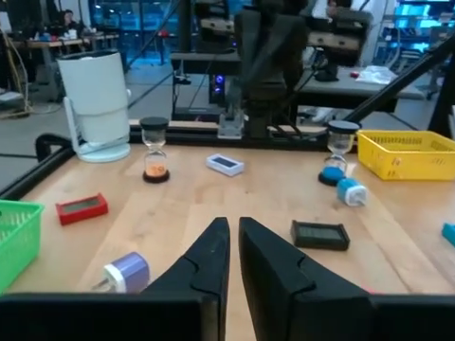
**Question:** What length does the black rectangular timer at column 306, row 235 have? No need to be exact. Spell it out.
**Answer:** Seven centimetres.

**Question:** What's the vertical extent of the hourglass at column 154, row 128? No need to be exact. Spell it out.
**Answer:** Nine centimetres.

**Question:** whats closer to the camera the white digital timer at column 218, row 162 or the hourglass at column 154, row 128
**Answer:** The hourglass.

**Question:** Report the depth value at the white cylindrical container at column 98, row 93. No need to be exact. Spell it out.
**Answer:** Fifty-two centimetres.

